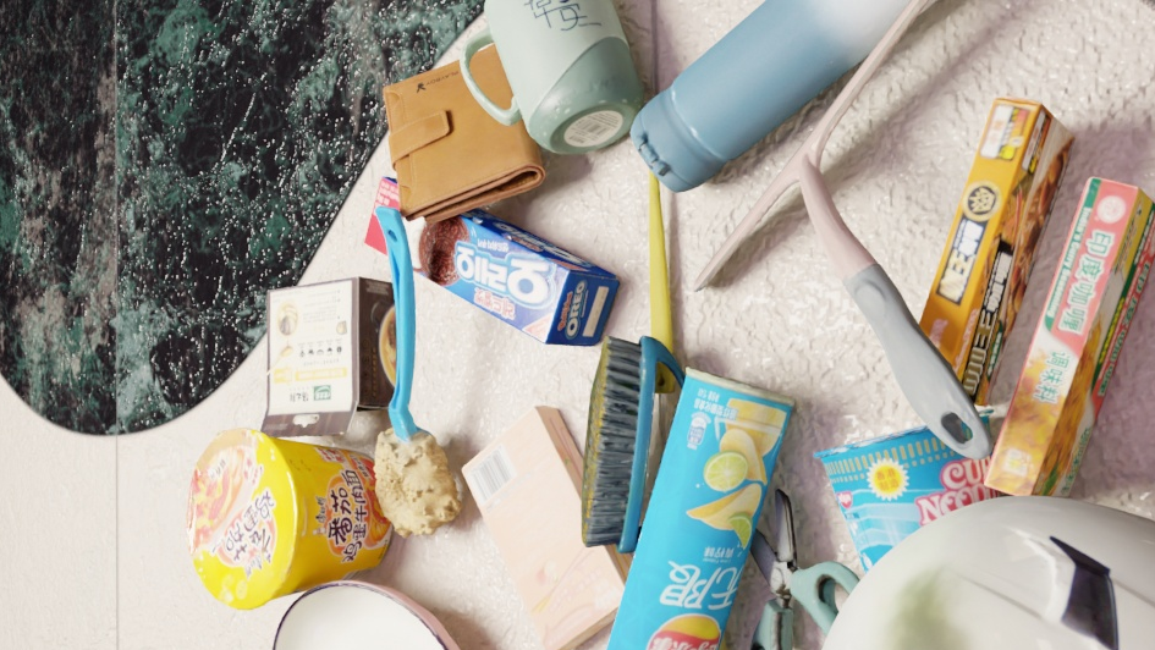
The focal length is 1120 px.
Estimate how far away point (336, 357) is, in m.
0.887
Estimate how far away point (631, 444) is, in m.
0.698
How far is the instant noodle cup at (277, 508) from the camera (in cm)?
88.7
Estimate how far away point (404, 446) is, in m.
0.794
